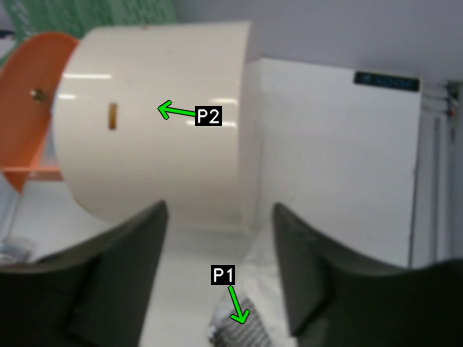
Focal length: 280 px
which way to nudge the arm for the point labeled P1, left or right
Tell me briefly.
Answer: Confirmed: right.
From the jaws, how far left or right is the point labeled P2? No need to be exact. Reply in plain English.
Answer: Roughly 52 millimeters to the left for the point labeled P2.
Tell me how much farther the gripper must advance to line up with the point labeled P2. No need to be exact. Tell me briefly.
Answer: The point labeled P2: 104 millimeters.
